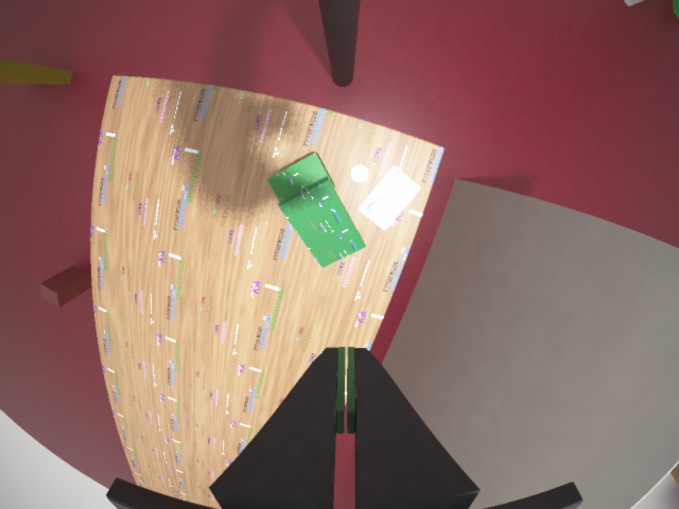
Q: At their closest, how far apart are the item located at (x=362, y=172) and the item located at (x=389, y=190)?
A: 1.9 centimeters
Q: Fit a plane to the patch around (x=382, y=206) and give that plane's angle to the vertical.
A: 90 deg
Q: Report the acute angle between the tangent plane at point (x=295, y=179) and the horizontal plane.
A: 0 deg
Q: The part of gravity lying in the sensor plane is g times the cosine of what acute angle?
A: 72 deg
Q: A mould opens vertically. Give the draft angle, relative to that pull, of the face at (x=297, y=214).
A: 68 deg
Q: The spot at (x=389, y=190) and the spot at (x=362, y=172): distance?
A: 4.9 centimeters
